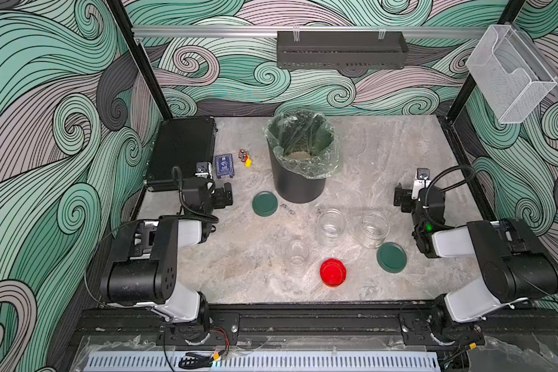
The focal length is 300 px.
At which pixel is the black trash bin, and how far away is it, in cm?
(291, 186), 96.0 cm
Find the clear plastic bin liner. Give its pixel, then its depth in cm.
(305, 143), 100.9 cm
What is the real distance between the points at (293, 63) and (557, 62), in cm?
75.0
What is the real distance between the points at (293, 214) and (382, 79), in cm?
61.2
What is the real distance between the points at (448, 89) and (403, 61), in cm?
36.7
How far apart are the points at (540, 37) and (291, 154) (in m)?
0.805
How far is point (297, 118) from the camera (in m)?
0.914
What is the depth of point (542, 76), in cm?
78.8
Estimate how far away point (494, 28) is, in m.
0.874
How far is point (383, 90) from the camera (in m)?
1.187
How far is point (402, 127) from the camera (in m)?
1.210
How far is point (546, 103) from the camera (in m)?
0.810
